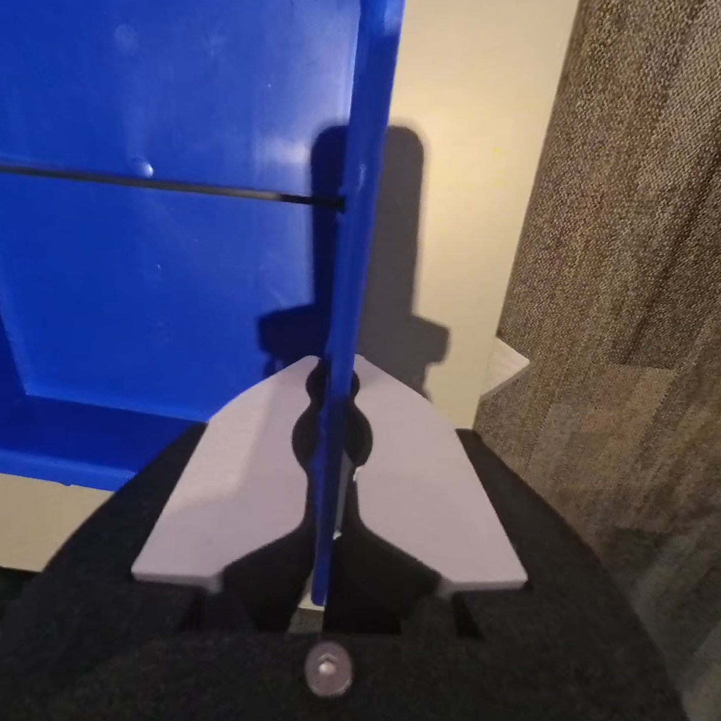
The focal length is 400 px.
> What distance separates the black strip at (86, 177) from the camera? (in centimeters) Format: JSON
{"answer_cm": 17.7}
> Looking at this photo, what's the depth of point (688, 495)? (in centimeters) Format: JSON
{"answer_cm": 112.7}
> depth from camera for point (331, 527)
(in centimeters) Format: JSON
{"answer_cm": 13.0}
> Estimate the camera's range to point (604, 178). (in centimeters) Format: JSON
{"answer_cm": 84.9}
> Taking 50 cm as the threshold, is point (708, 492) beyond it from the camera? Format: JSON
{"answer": true}
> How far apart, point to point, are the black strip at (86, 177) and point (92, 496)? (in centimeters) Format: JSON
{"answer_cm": 20.8}
